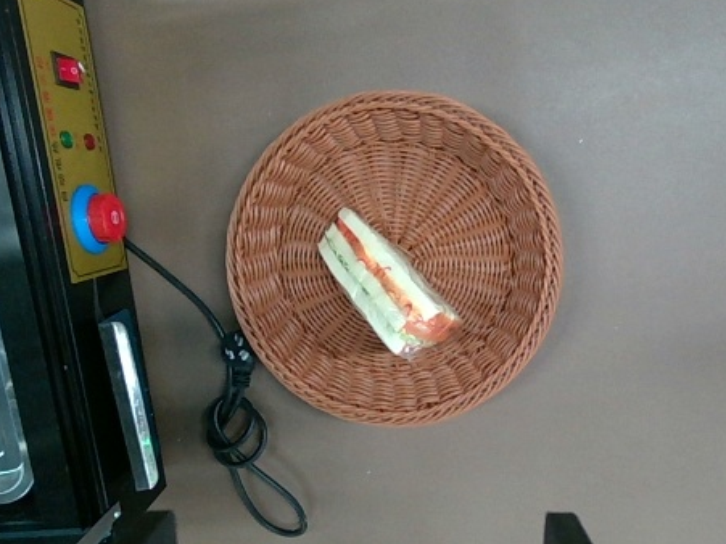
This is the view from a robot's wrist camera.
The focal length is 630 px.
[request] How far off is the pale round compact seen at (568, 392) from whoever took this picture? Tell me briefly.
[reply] I can't spot any pale round compact.
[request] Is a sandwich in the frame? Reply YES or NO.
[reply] YES.
